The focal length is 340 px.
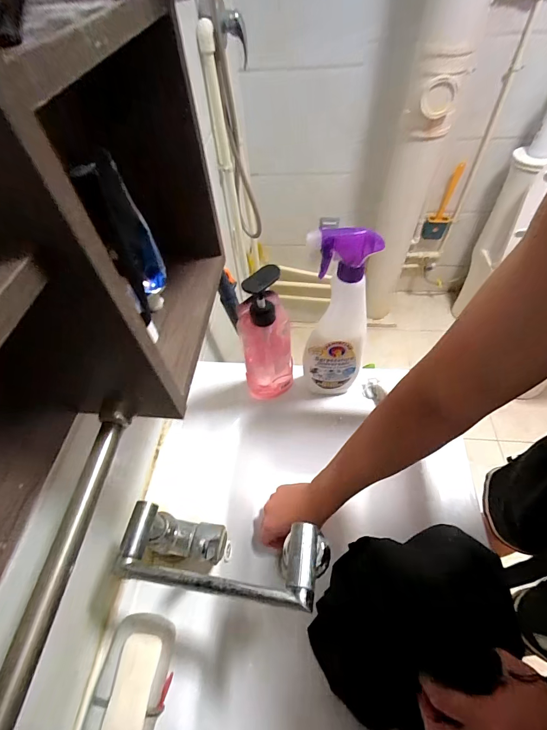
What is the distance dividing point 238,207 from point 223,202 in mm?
61

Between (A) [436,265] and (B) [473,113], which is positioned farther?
(A) [436,265]

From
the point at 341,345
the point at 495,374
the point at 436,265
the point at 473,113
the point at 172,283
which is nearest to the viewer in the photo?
the point at 495,374

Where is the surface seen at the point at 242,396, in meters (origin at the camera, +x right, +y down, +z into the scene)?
(-0.055, 0.055, 0.598)

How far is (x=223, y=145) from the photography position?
2.684 feet

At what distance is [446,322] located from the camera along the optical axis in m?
1.849

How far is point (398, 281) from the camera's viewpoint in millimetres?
1819

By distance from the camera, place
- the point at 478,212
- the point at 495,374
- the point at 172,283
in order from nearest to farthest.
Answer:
the point at 495,374
the point at 172,283
the point at 478,212

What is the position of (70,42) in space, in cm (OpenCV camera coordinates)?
(-8.9, -14.2, 14.7)

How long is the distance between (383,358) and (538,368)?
4.151 ft

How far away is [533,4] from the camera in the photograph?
981mm

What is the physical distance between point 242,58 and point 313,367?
2.858 ft

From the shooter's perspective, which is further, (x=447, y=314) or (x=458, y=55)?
(x=447, y=314)

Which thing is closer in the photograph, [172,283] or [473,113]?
[172,283]

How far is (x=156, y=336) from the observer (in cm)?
34.3

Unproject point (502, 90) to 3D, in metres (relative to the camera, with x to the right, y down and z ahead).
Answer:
(0.786, -0.943, 1.167)

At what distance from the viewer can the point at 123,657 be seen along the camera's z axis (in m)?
0.365

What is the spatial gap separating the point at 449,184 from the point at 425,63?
1.614ft

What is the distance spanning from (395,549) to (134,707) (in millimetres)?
343

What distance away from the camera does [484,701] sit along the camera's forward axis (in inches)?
12.73

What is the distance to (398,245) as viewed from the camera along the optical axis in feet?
5.400

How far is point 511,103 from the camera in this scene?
3.852ft

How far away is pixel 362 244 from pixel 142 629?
0.493 metres
